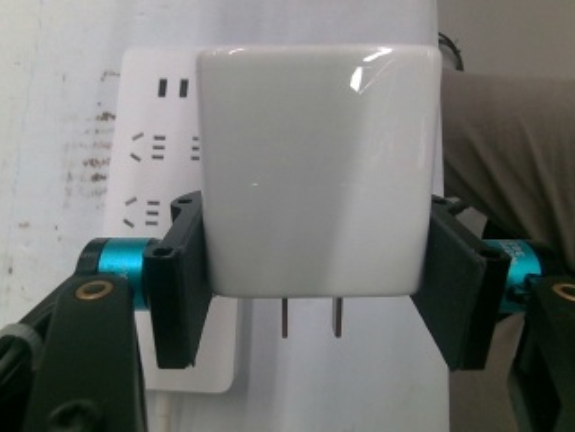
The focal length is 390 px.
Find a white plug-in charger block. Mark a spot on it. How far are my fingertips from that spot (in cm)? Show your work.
Where the fingertips would meet: at (308, 223), depth ≈ 11.2 cm
White plug-in charger block: at (318, 112), depth ≈ 8.3 cm
Ahead = object depth − fingertip depth = 8.3 − 11.2 = -2.9 cm
Right of the fingertips ≈ 0.0 cm
Down from the fingertips ≈ -2.4 cm
Total distance = √(ahead² + right² + down²) = √((-2.9)² + 0.0² + (-2.4)²) = 3.8 cm
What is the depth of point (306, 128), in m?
0.08
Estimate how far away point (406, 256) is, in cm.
9.1
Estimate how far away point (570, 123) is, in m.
0.38
